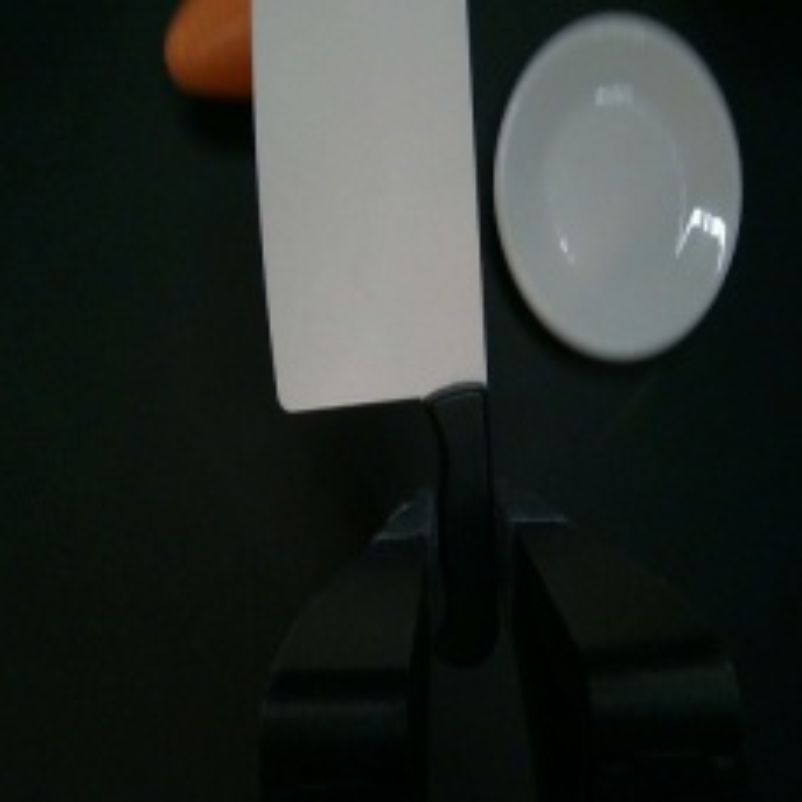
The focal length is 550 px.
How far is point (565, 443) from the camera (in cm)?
21.5
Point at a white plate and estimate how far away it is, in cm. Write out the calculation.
Pixel: (625, 183)
Endpoints: (495, 187), (740, 187)
Apparent size = 740 - 495 = 245 px
Physical size ≈ 9.8 cm
Depth = focal length · physical size / apparent size = 550 · 9.8 / 245 = 22.0 cm
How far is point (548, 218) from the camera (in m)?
0.21
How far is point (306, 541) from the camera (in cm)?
20.8
